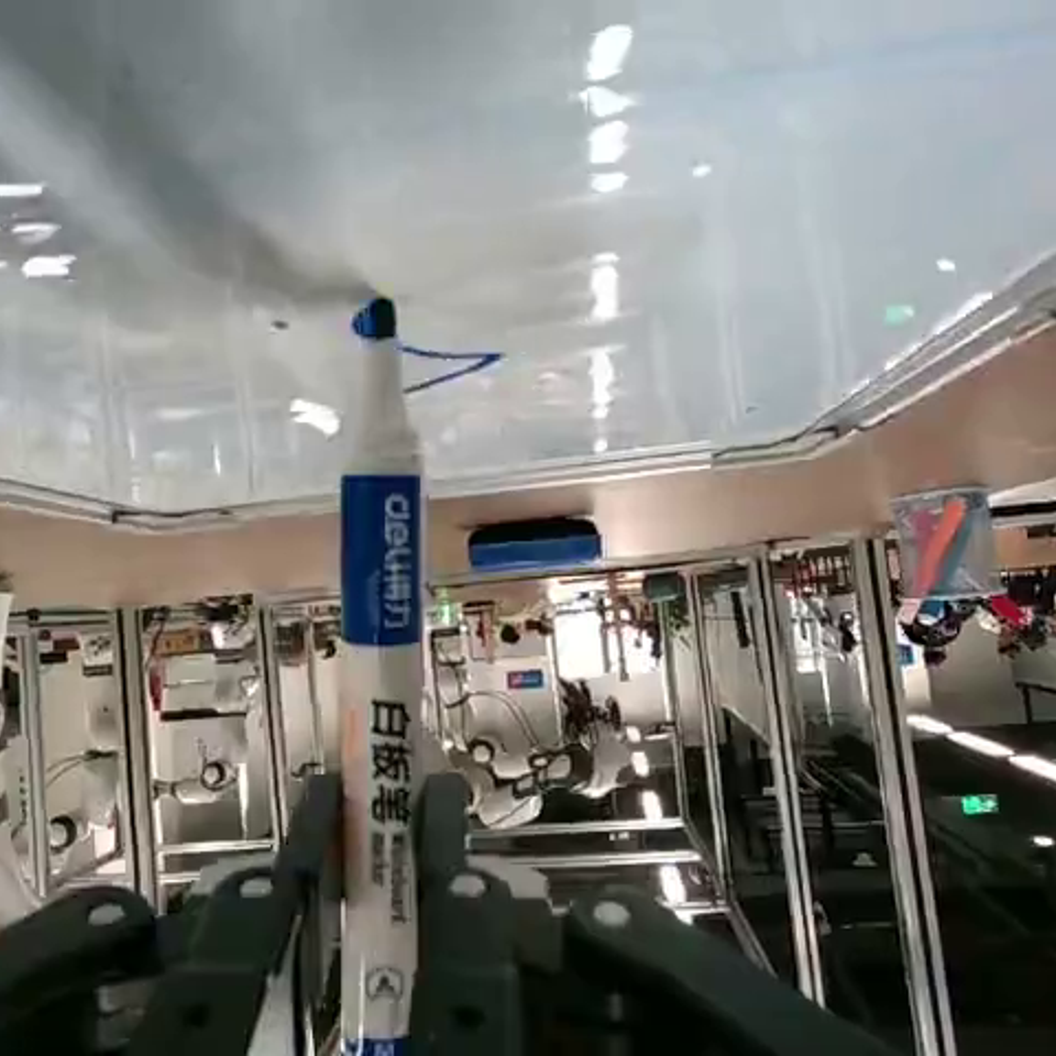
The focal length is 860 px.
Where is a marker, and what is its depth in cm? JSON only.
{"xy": [381, 570], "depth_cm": 13.9}
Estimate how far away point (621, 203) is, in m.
0.12
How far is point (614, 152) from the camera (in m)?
0.11
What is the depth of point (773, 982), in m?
0.09
